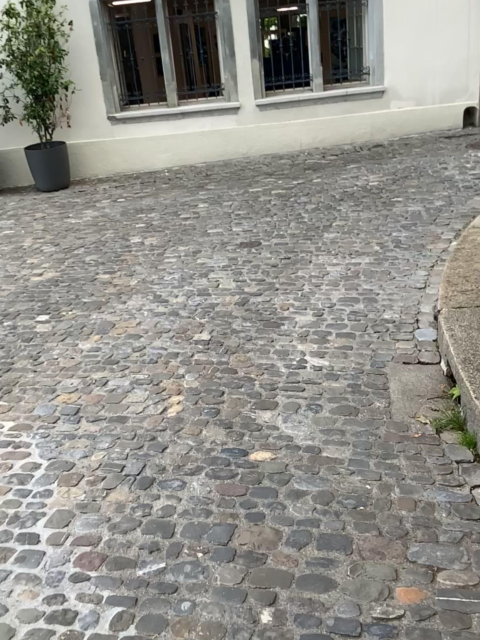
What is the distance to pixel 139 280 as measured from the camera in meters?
4.98

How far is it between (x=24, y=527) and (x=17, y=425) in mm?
831

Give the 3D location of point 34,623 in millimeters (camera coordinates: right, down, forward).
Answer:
(-606, 893, 2034)

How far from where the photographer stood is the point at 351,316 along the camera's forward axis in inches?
159

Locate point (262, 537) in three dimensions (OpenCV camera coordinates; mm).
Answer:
(74, 728, 2324)

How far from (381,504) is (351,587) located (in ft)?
1.48

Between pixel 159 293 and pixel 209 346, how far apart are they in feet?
3.15

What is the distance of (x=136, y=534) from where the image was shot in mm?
2386

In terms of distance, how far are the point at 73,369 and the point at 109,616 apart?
74.7 inches

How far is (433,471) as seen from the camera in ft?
8.63

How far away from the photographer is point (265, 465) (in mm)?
2748

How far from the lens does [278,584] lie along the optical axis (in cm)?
210

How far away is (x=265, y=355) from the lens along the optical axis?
145 inches

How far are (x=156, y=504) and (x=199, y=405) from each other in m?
0.76

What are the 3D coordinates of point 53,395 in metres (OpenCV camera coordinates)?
(-0.93, 0.38, 3.48)

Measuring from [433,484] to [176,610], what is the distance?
1068 millimetres

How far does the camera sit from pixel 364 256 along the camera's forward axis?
4890 millimetres

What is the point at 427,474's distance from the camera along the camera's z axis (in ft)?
8.58
